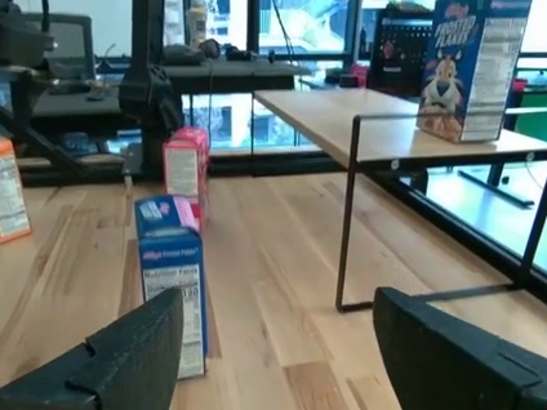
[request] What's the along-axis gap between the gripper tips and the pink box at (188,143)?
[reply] 38.5 cm
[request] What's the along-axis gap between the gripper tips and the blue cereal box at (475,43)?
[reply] 28.1 cm
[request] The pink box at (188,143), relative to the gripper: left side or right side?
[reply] Left
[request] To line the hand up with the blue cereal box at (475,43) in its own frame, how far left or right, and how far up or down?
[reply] 17.9 cm to the right, then 8.1 cm up
